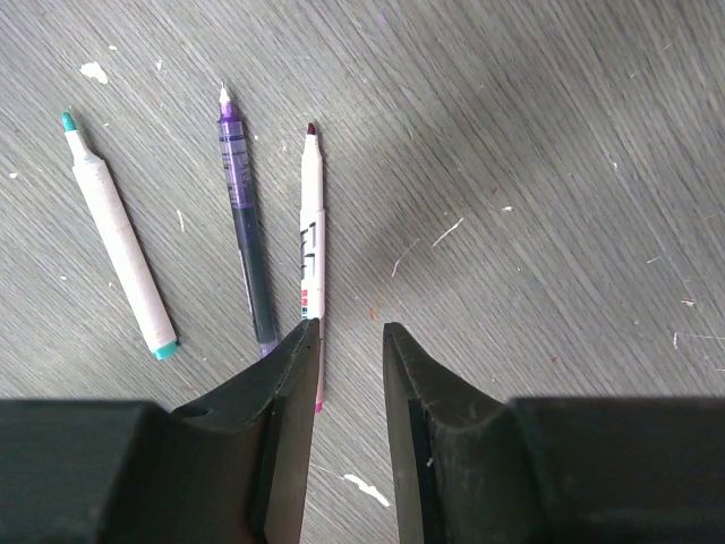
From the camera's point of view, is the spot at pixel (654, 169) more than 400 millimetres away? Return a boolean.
false
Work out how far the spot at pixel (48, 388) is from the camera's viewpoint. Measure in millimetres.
239 millimetres, roughly.
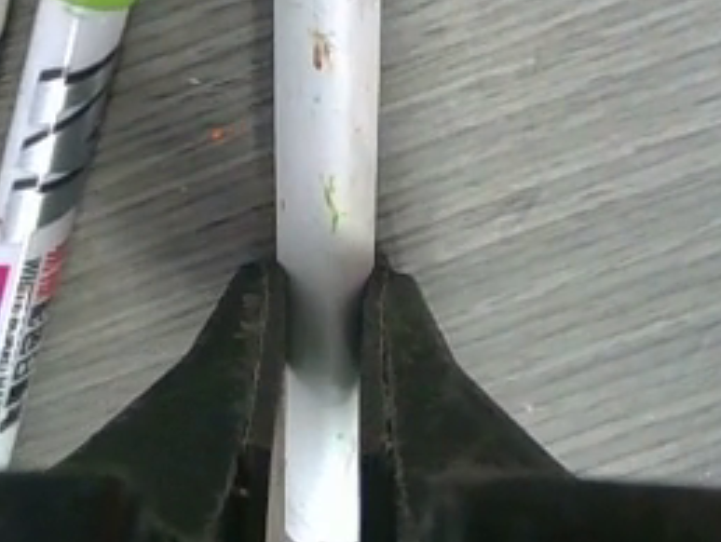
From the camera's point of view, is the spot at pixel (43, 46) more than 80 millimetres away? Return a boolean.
true
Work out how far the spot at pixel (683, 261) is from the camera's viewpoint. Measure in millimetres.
157 millimetres, roughly.
